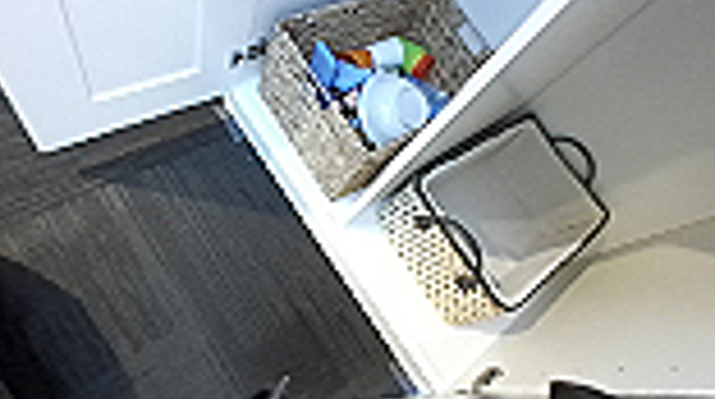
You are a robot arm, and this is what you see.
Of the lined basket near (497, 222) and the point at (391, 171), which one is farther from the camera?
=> Farther: the lined basket near (497, 222)
